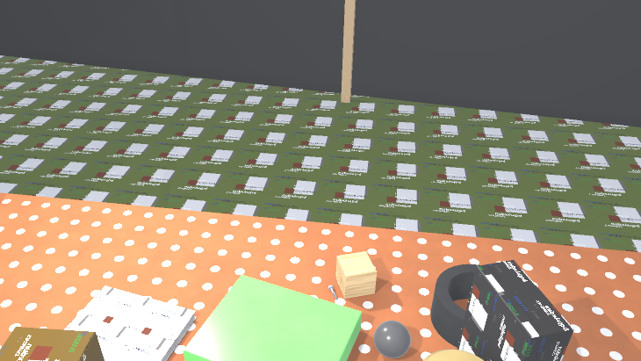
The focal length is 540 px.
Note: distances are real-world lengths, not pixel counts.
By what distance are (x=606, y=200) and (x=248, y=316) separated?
7.782 ft

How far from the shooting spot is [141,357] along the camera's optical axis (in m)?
0.609

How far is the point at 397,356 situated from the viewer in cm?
61.5

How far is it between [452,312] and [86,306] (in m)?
0.456

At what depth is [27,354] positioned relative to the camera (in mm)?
382

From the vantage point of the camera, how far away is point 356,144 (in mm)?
2975

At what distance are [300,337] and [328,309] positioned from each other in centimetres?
5.6

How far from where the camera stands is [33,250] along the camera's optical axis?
782 millimetres

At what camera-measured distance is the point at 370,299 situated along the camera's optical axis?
0.712 m

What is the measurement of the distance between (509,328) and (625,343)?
0.961 feet

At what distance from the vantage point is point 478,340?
0.520m

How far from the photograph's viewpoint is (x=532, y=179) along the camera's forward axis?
2.694 metres

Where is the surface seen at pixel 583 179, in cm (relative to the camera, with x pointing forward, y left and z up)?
(270.0, -128.6, 0.3)

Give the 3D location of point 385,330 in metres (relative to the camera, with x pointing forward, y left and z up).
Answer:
(0.615, -0.075, -0.172)

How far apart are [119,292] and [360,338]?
32.0cm

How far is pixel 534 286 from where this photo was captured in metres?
0.483

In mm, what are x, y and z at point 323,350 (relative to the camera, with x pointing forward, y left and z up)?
(598, -3, -191)
